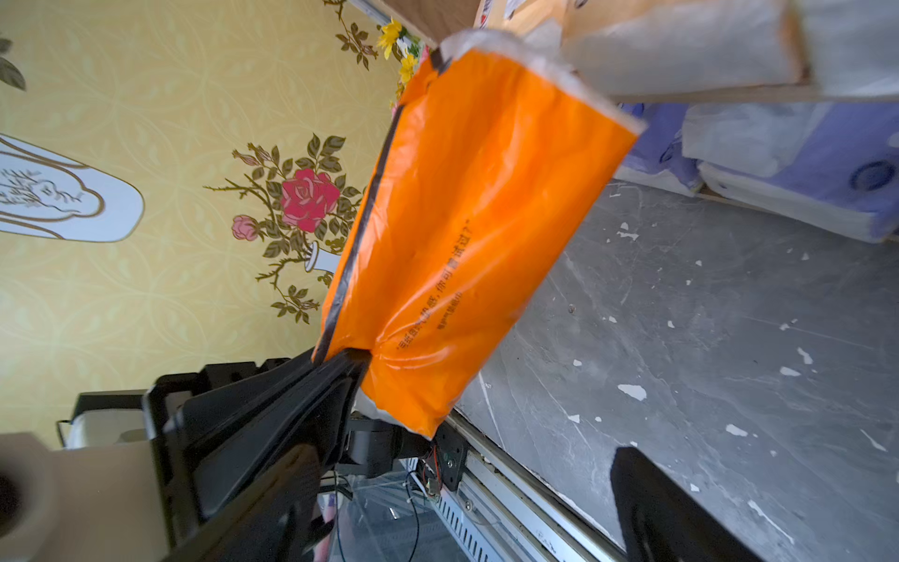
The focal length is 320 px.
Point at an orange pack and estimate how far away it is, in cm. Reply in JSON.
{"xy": [504, 151], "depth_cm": 10.1}
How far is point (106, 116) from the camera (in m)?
0.512
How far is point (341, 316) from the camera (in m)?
0.130
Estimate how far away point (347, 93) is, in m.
0.704
